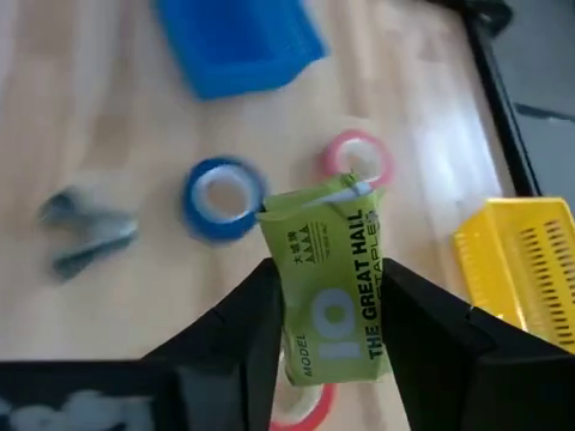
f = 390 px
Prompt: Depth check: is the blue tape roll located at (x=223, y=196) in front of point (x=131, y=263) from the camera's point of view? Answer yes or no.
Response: No.

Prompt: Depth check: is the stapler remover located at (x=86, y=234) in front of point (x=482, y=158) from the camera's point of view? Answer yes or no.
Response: Yes.

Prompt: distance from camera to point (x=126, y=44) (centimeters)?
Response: Roughly 32 cm from the viewpoint.

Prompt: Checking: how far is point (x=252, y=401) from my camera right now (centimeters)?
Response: Close to 7 cm.

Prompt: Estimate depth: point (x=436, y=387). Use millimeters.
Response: Roughly 70 mm from the viewpoint.

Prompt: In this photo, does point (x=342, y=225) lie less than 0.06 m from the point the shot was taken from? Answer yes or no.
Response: No.

